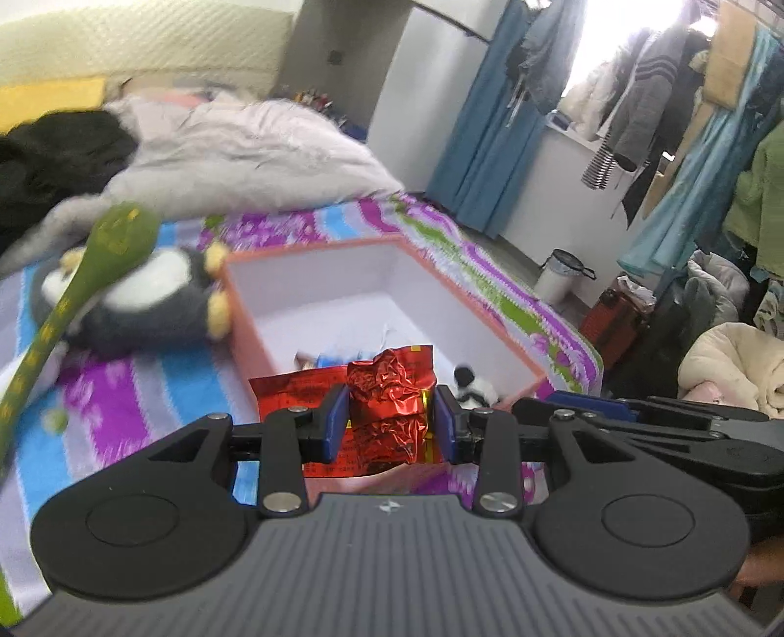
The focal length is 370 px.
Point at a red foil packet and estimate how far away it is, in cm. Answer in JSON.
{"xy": [390, 385], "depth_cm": 15.2}
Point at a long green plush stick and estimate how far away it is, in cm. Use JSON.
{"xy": [121, 242], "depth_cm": 36.0}
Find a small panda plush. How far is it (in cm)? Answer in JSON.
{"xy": [475, 392], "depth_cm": 47.4}
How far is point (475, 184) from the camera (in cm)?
231.6
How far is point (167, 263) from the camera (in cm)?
41.9
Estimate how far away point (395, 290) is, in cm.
65.9
